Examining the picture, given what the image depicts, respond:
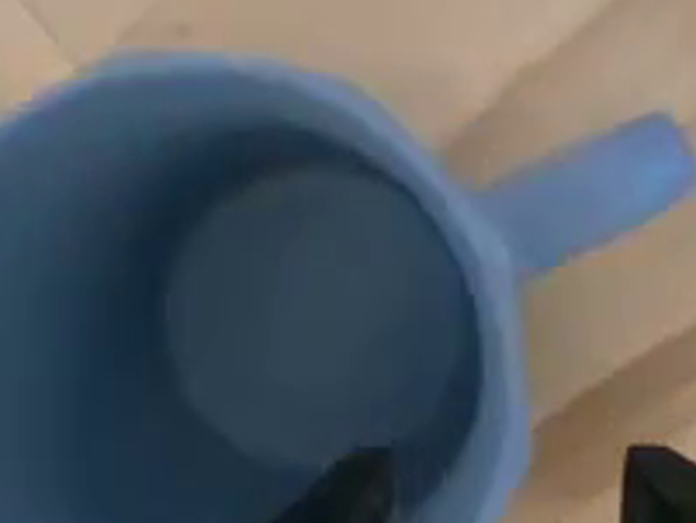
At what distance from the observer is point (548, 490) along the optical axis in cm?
23.8

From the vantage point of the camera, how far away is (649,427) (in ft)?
0.767

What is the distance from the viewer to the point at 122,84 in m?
0.150

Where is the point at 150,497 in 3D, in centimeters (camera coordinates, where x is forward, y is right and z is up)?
(20.6, -3.6, -4.3)

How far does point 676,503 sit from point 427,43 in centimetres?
16.2

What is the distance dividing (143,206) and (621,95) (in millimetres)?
100

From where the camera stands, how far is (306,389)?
0.780ft

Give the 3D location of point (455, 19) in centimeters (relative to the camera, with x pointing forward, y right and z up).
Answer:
(23.5, 2.3, 5.1)

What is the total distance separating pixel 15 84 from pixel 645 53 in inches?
5.36

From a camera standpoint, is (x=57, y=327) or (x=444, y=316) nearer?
(x=57, y=327)

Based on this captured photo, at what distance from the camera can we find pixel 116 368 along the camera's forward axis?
0.713 feet

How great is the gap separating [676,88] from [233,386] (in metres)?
0.112

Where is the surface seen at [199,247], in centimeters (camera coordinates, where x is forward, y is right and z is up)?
(23.9, -3.1, 0.3)

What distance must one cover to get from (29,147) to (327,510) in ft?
0.287

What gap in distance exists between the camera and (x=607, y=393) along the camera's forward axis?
23.5cm

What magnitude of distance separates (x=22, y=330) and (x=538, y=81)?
116mm

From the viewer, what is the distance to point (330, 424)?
0.237m

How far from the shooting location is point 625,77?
0.757ft

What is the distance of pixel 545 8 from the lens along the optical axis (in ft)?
0.763
